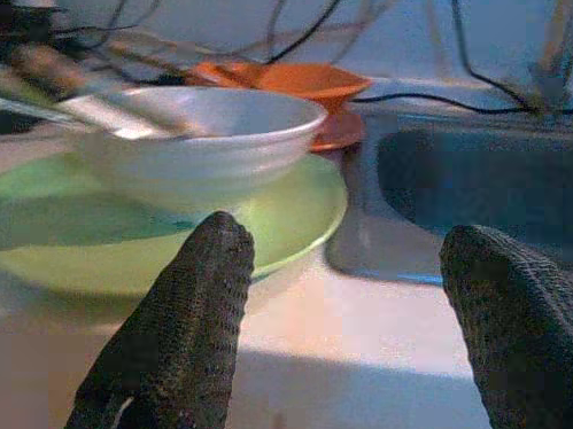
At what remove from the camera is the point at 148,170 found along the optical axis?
23.7 cm

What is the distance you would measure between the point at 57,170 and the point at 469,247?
321 millimetres

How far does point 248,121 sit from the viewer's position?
0.34 m

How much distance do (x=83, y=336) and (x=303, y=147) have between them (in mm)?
155

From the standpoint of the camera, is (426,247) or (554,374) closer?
(554,374)

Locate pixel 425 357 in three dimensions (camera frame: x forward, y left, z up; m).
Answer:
(0.203, -0.061, -0.063)

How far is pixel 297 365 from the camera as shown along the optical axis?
0.680ft

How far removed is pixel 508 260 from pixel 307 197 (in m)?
0.24

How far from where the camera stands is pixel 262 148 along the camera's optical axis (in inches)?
9.73

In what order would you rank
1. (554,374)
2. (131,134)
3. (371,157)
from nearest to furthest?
1. (554,374)
2. (131,134)
3. (371,157)

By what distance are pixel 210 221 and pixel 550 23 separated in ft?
2.12

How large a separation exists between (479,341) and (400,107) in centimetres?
58.8

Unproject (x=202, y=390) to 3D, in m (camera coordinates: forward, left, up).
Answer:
(0.068, 0.012, -0.025)

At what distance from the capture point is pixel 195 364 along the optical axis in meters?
0.07

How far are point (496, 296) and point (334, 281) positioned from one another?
17.8cm

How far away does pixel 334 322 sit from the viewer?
22.2cm

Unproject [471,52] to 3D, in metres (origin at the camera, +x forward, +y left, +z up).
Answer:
(0.610, -0.249, 0.219)

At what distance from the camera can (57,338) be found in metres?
0.22

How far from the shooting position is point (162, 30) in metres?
0.67

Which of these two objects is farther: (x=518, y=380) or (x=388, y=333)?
(x=388, y=333)

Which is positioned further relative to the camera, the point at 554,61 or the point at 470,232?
the point at 554,61

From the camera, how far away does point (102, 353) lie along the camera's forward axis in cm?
6.5

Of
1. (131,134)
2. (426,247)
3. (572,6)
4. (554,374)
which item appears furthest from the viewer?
(572,6)
